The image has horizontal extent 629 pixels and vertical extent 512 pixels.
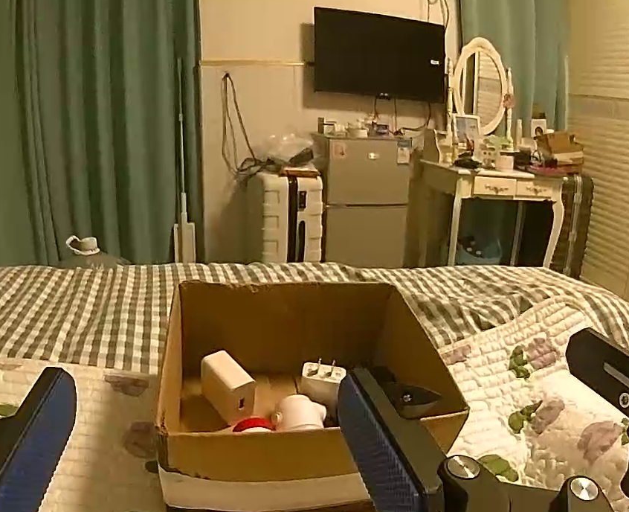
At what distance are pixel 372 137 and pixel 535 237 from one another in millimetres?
1185

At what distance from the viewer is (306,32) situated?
83.19 inches

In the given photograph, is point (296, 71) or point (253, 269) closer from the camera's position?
point (253, 269)

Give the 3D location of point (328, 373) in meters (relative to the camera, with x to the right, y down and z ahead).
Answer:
(0.015, 0.104, 0.400)

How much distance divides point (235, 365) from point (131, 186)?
6.500ft

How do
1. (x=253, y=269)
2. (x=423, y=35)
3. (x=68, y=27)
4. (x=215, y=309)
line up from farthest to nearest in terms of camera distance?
1. (x=423, y=35)
2. (x=68, y=27)
3. (x=253, y=269)
4. (x=215, y=309)

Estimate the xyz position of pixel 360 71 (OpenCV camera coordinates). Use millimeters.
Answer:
(267, -915, 2170)

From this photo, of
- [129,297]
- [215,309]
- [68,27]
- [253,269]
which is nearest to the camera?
[215,309]

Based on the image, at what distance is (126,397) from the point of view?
0.388 metres

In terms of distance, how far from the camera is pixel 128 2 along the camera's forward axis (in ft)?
6.157

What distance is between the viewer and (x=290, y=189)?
1885mm

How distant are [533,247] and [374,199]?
3.682ft

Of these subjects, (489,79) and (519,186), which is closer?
(519,186)

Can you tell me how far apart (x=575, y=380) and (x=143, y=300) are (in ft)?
1.768

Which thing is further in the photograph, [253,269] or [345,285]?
[253,269]

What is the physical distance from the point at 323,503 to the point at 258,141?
81.60 inches

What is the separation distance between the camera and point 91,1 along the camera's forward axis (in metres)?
1.834

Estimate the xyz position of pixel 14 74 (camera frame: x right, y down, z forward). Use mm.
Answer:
(-1428, -922, 1772)

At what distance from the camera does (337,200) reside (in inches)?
78.10

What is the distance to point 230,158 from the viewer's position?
2.216m

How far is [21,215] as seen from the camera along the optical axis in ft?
6.250

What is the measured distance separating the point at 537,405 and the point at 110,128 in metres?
2.199

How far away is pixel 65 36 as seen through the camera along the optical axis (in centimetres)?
184.9
